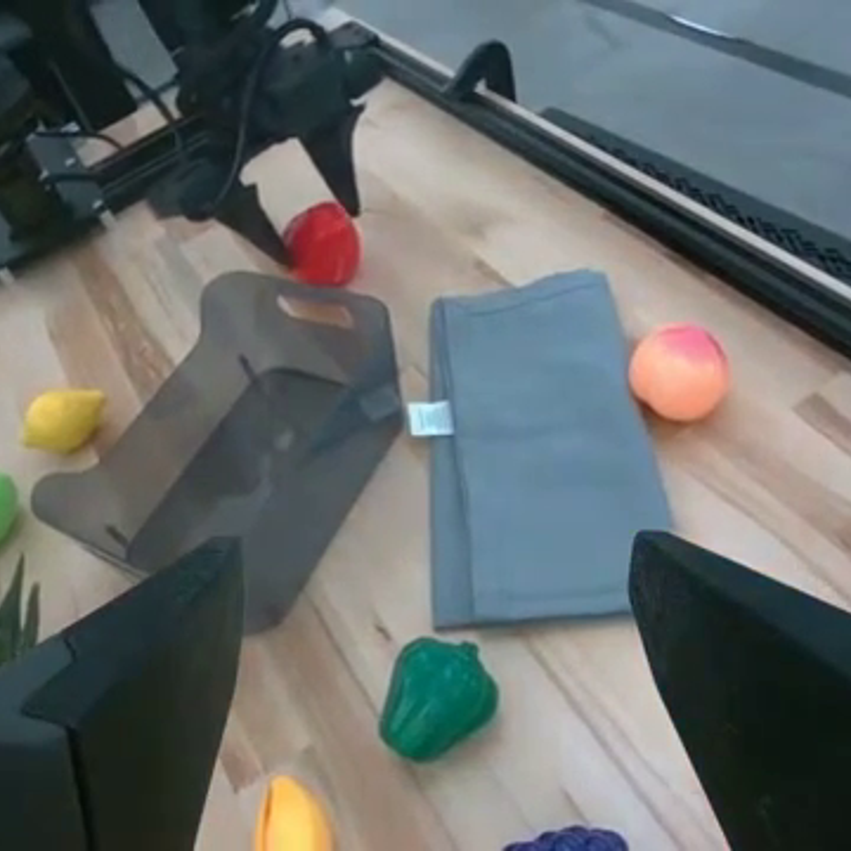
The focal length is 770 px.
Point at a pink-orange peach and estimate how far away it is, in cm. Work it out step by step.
Pixel: (681, 377)
Opposite edges: (645, 337), (716, 407)
Apparent size = √((716 − 645)² + (407 − 337)²) = 100 px
Physical size ≈ 5.3 cm
Distance = focal length × physical size / apparent size = 770 × 5.3 / 100 = 40.8 cm
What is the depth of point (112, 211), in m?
0.727
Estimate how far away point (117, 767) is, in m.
0.065
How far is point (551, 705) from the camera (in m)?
0.356
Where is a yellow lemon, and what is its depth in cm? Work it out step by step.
Pixel: (62, 417)
Opposite edges: (24, 421), (98, 421)
Apparent size = 98 − 24 = 74 px
Physical size ≈ 4.8 cm
Distance = focal length × physical size / apparent size = 770 × 4.8 / 74 = 49.9 cm
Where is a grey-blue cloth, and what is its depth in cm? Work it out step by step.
Pixel: (544, 464)
Opposite edges: (430, 456), (649, 439)
Apparent size = √((649 − 430)² + (456 − 439)²) = 220 px
Physical size ≈ 12.2 cm
Distance = focal length × physical size / apparent size = 770 × 12.2 / 220 = 42.7 cm
